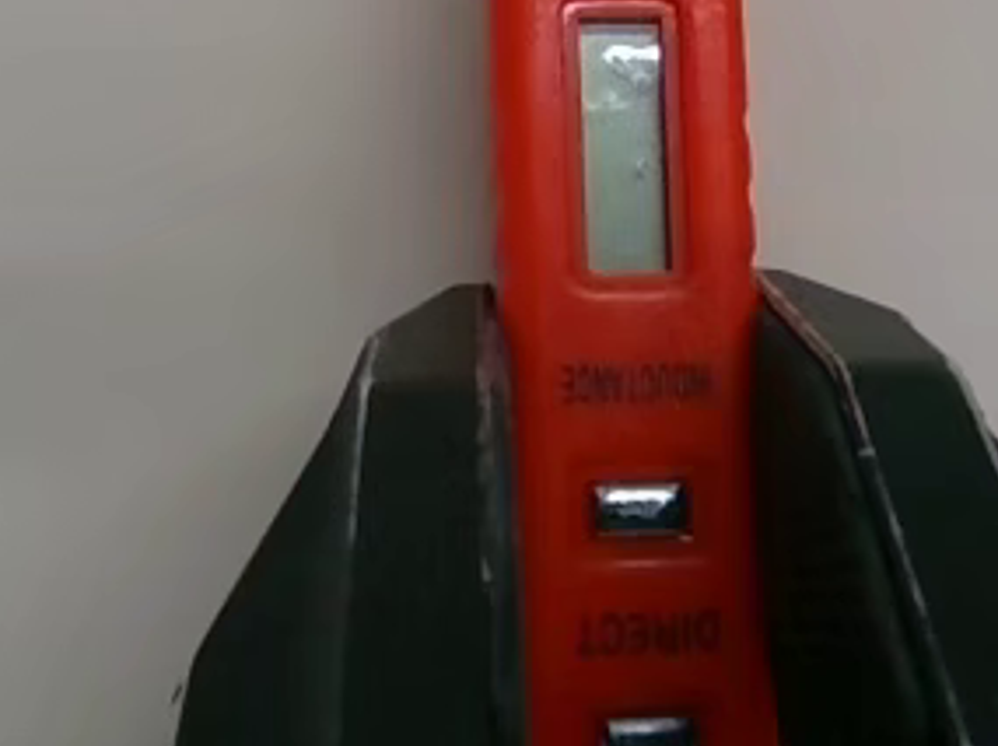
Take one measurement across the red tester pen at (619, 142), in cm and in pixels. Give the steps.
Actual size ≈ 1.6 cm
Endpoints: (498, 148), (743, 136)
Size in the image = √((743 − 498)² + (148 − 136)²) = 245 px
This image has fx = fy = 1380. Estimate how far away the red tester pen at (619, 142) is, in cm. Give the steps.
Distance from the camera = focal length × actual size ÷ size in the image = 1380 × 1.6 ÷ 245 = 9.0 cm
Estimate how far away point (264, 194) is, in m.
0.105
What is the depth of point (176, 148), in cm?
10.5
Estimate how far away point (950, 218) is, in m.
0.108
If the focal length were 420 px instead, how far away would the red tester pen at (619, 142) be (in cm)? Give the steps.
Distance from the camera = focal length × actual size ÷ size in the image = 420 × 1.6 ÷ 245 = 2.7 cm
